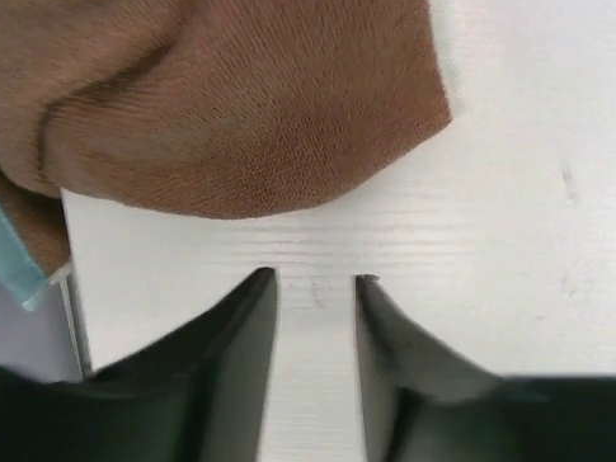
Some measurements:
What's the range from the camera to pixel (287, 331)? Round it. Spell it out.
Answer:
Twenty-one centimetres
Work out how far pixel (572, 309) is from the camera's viewpoint. Round it. Spell it out.
Answer:
Twenty centimetres
How far does pixel (498, 113) sit from pixel (217, 259)? Round it. Spell it out.
Answer:
Twelve centimetres
